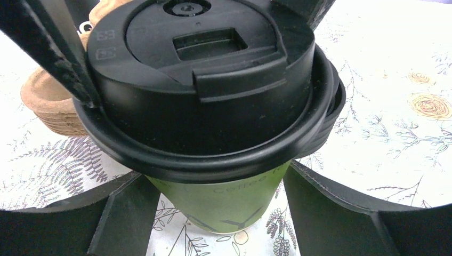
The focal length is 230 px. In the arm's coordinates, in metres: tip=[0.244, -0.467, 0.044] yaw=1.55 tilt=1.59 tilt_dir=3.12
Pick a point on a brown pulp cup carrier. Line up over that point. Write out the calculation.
Brown pulp cup carrier: at (46, 97)
Going straight down, the gripper lands at: (223, 159)
Gap right in the picture ≈ -0.124 m
Gap up in the picture ≈ 0.038 m
Picture right, in the arm's axes = (cos(yaw), sin(yaw)) = (cos(1.55), sin(1.55)) = (0.021, 1.000)
Picture up, in the arm's axes = (-sin(yaw), cos(yaw)) = (-1.000, 0.021)
Move = gap right · picture right + gap up · picture up = -0.124 · (0.021, 1.000) + 0.038 · (-1.000, 0.021) = (-0.041, -0.123) m
Goal = tip + move = (0.244, -0.467) + (-0.041, -0.123) = (0.203, -0.590) m
Distance to move = √((-0.041)² + (-0.123)²) = 0.130 m
Lined up before moving (within 0.02 m)? 0.130 ≥ 0.02, so no
